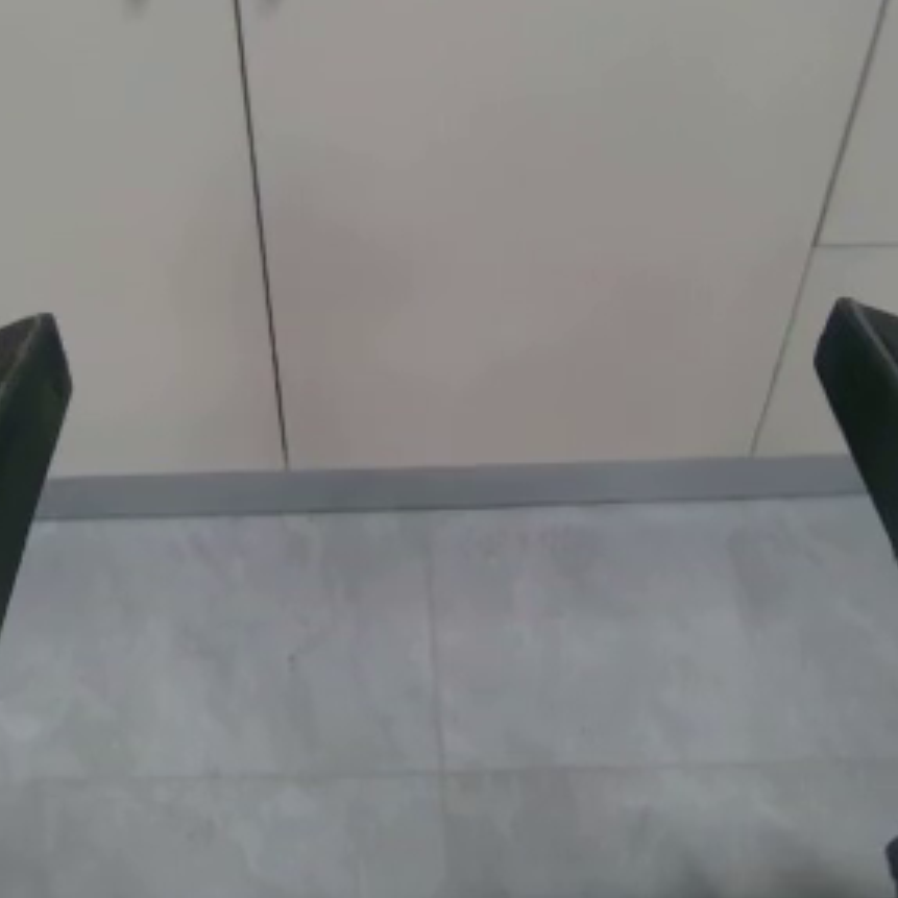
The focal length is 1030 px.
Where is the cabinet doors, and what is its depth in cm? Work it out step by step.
Position in the image: (267, 95)
Endpoints: (255, 139), (840, 139)
Span in pixels = 840 - 255 = 585 px
Physical span ≈ 40.2 cm
Depth = focal length · physical span / span in pixels = 1030 · 40.2 / 585 = 70.8 cm
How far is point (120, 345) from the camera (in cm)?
80.1
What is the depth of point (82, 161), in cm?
69.2
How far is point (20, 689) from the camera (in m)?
0.86
